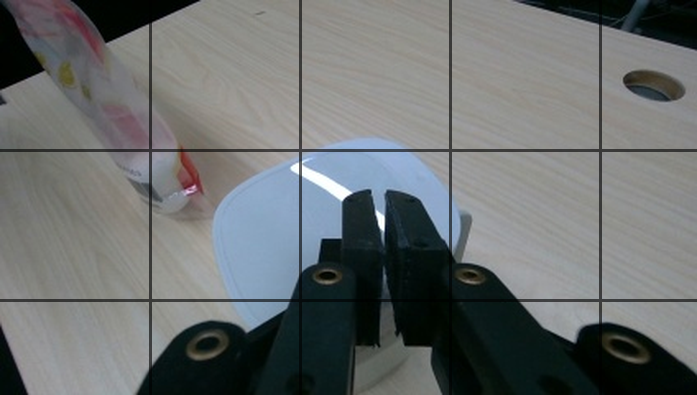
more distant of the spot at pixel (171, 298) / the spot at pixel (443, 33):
the spot at pixel (443, 33)
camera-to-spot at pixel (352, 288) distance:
6.7 centimetres
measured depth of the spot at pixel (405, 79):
36.6 centimetres
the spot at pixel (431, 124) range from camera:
32.4 centimetres
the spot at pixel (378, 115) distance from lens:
33.5 centimetres
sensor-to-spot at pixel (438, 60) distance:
38.3 centimetres
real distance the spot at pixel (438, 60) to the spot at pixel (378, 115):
10.9 centimetres
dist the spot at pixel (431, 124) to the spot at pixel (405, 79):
7.1 centimetres
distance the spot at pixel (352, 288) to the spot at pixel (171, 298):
21.7 centimetres
